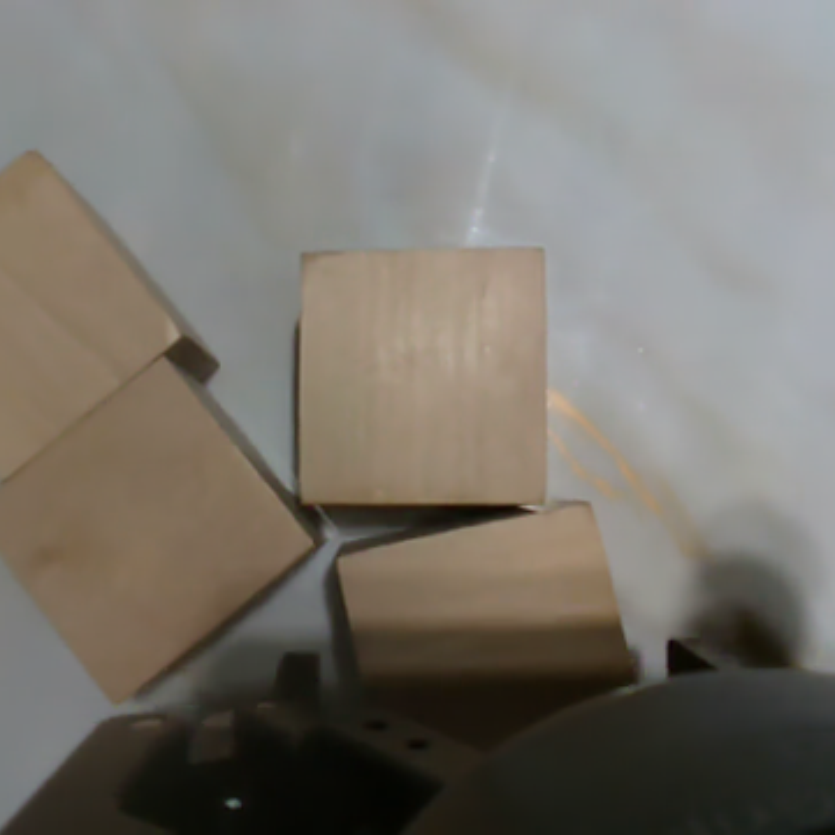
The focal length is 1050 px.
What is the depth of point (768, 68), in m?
0.25
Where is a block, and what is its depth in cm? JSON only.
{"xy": [420, 321], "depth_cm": 20.3}
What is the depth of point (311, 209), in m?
0.26
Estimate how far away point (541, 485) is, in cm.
19.8
